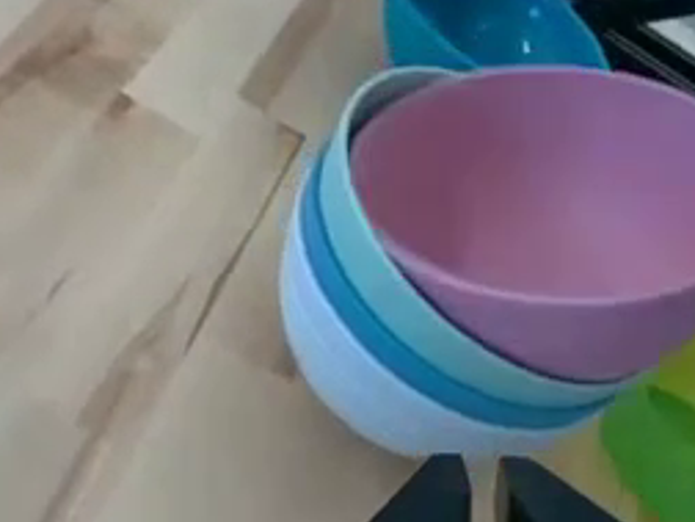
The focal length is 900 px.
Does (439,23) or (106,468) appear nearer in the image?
(106,468)

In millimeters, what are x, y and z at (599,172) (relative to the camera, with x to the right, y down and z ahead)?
(100, -35, 352)

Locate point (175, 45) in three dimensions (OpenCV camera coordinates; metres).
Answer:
(-0.090, -0.112, 0.487)

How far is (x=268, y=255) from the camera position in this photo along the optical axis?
1.369 feet

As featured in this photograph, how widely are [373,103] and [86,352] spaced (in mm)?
142

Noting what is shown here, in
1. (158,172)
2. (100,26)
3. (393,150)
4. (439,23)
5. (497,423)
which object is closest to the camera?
(497,423)

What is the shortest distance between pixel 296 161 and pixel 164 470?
19.7 centimetres

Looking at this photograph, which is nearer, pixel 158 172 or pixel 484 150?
pixel 484 150

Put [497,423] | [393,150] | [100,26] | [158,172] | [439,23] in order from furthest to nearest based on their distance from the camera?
[439,23] → [100,26] → [158,172] → [393,150] → [497,423]

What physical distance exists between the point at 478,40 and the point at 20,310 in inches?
14.15

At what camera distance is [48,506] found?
0.30 metres

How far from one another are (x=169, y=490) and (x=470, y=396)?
0.12 meters

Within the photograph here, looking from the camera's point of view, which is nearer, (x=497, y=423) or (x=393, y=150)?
(x=497, y=423)

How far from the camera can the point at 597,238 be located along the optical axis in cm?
35.2

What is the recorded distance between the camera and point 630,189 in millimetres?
346

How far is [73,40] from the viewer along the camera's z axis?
0.45 meters

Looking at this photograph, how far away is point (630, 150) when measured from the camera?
0.34m

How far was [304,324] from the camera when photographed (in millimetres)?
303

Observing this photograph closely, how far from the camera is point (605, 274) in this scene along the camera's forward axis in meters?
0.35

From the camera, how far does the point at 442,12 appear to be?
1.892ft

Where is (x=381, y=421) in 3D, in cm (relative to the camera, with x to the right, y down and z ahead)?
(1.2, 5.5, 30.0)

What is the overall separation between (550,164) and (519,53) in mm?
249

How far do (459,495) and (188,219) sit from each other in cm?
33.2
